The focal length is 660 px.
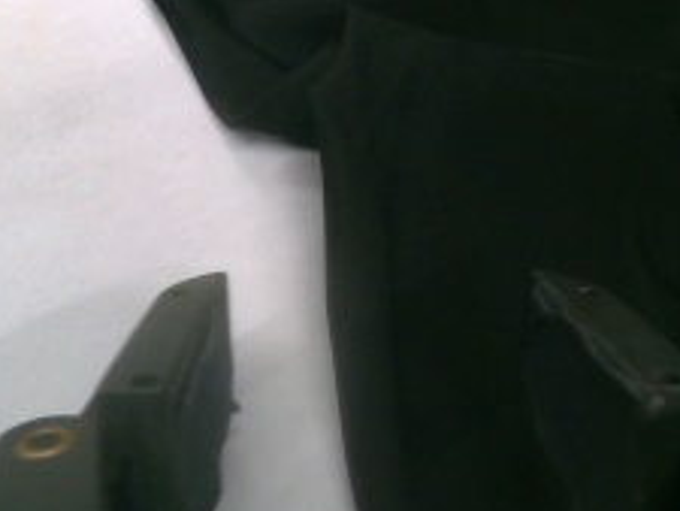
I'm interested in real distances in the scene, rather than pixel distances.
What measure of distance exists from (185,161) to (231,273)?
0.027 metres

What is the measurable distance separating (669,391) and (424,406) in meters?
0.038

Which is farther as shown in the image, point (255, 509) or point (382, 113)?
point (382, 113)

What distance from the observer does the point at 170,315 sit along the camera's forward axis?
3.34 inches

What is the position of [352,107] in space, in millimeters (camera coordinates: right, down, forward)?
(2, -29, 130)

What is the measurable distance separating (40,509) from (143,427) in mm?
13

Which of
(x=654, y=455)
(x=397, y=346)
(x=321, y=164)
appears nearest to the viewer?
(x=654, y=455)

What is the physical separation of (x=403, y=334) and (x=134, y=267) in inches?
2.03

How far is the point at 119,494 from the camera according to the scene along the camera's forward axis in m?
0.067

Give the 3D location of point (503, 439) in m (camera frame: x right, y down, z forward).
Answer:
(0.024, 0.027, 0.096)

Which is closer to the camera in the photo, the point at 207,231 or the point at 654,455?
the point at 654,455

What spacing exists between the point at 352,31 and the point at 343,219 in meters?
0.052

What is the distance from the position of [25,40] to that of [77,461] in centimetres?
10.7

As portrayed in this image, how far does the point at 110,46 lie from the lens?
14.2cm

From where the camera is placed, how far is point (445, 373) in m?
0.100

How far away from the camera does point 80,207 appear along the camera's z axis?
12.2cm

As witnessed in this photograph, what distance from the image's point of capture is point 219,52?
0.144m

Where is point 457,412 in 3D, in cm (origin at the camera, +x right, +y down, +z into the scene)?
(1.7, 2.3, 9.7)

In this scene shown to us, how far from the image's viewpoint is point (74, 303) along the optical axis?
0.113 m

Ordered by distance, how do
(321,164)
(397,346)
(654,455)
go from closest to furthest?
1. (654,455)
2. (397,346)
3. (321,164)

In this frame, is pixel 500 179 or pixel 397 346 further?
pixel 500 179

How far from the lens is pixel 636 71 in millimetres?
170

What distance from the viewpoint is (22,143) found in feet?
0.411
